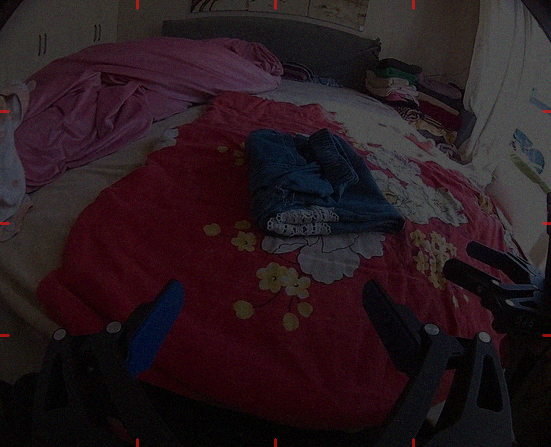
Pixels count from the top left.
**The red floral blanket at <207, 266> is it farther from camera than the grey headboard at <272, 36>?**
Nope.

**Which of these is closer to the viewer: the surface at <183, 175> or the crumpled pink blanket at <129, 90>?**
The surface at <183, 175>.

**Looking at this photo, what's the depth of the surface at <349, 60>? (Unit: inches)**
62.8 in.

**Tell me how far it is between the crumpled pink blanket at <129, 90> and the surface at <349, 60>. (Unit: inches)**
80.0 in.

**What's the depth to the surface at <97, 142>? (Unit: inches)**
13.0 in.

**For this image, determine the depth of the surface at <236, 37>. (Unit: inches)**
59.3 in.

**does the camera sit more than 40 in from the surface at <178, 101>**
Nope.

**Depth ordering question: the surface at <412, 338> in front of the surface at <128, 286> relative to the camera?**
Yep.

